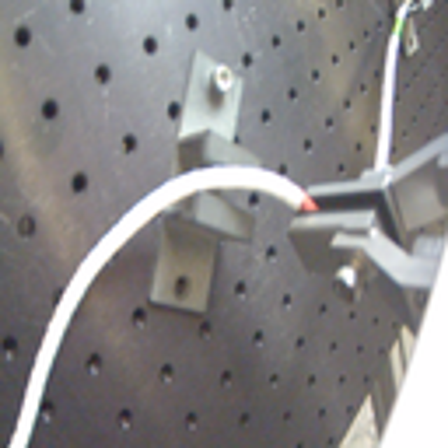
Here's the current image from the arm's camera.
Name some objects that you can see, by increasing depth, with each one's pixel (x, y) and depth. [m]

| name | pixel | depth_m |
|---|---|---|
| gray plastic bracket | [194, 229] | 0.156 |
| silver screw | [222, 78] | 0.170 |
| gray plastic bracket | [411, 40] | 0.300 |

